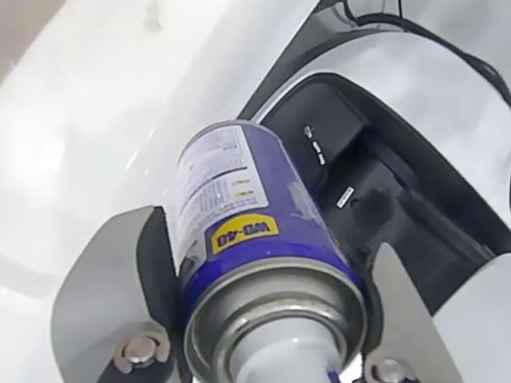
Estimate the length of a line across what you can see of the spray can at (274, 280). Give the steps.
Actual size: about 4.0 cm
Edge pixels: (180, 289), (352, 273)
Size in pixels = sqrt((352 - 180)^2 + (289 - 273)^2) = 173 px
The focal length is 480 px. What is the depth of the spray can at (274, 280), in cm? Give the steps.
Distance from the camera = focal length * actual size / size in pixels = 480 * 4.0 / 173 = 11.1 cm
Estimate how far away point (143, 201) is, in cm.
31.8
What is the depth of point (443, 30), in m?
1.046
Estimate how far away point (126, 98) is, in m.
0.288
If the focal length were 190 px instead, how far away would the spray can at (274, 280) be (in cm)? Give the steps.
Distance from the camera = focal length * actual size / size in pixels = 190 * 4.0 / 173 = 4.4 cm
